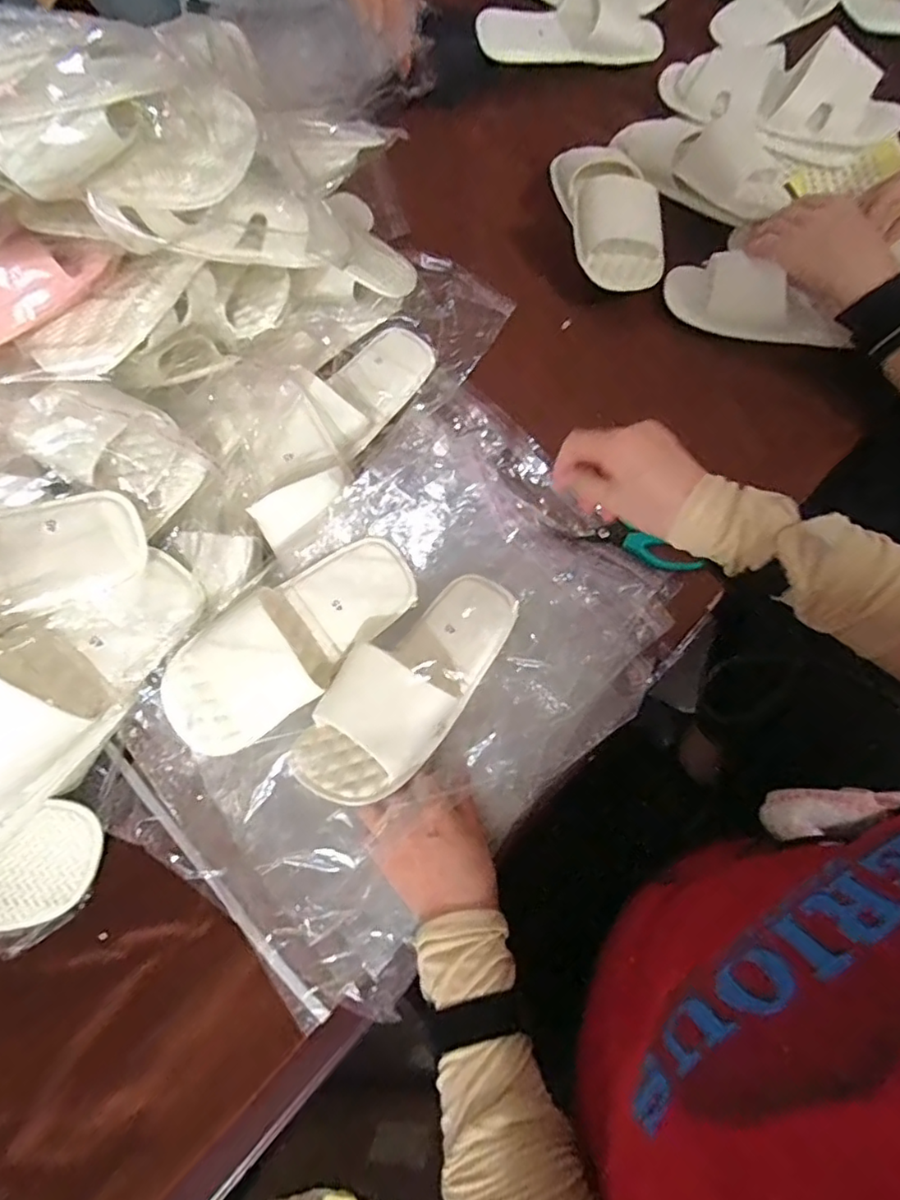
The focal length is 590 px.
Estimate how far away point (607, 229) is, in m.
0.65
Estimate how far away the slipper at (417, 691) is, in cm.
49.7
